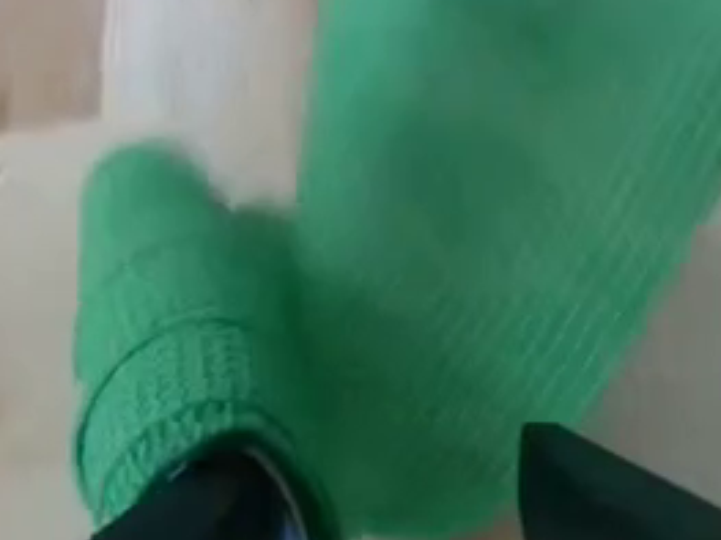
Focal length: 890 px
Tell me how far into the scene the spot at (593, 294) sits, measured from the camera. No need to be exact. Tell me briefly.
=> 129 millimeters.
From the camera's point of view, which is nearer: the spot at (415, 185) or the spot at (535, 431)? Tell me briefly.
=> The spot at (535, 431), I think.
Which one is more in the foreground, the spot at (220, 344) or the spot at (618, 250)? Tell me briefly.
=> Should be the spot at (220, 344).
